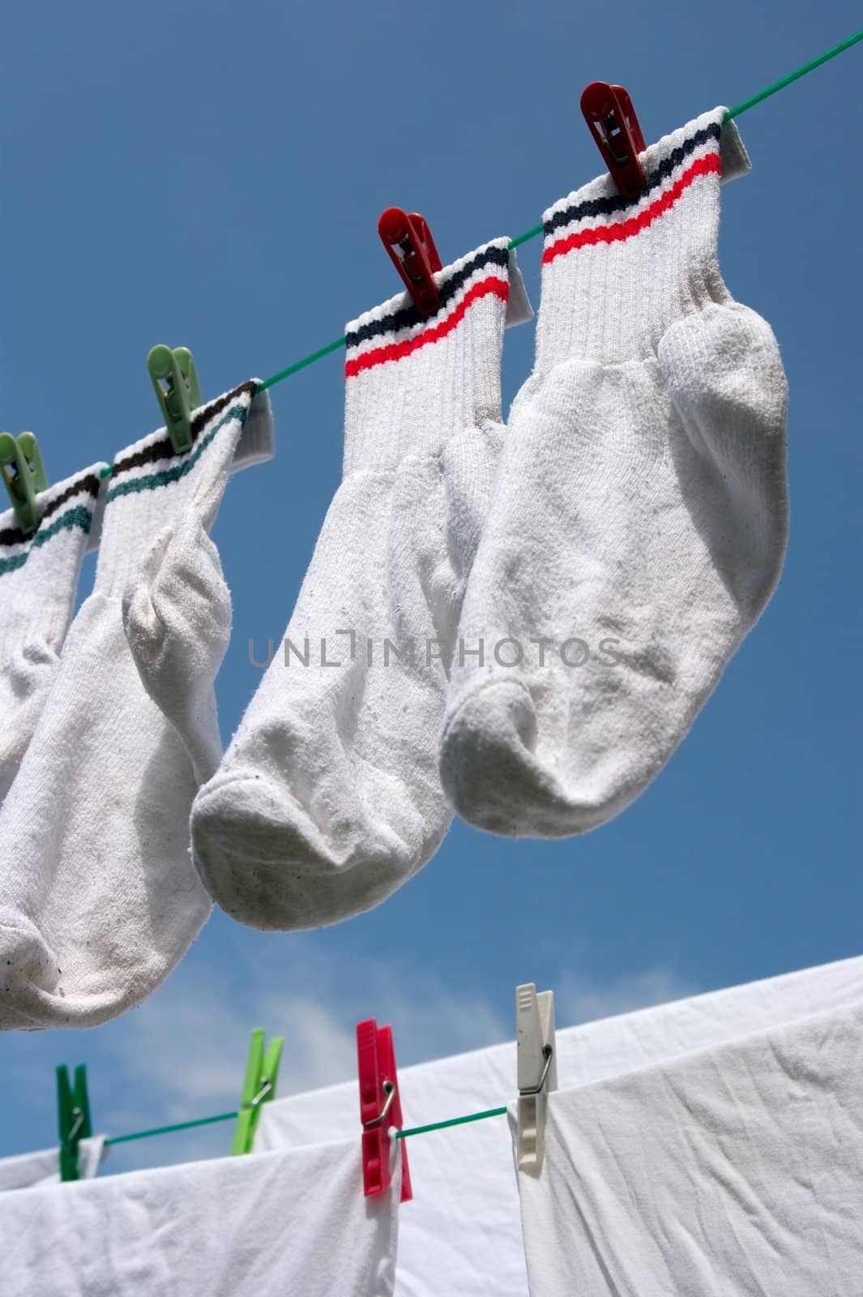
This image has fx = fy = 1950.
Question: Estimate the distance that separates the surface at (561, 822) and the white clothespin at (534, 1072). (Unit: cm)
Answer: 19.3 centimeters.

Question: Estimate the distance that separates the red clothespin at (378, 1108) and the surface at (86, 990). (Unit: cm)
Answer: 12.7 centimeters.

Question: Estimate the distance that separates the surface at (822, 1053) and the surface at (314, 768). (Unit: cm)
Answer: 21.5 centimeters.

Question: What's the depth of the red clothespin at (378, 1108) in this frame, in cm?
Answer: 78.2 centimeters.

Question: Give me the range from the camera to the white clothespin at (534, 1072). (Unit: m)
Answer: 0.759 meters.

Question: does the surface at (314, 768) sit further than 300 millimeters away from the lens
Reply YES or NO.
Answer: YES.

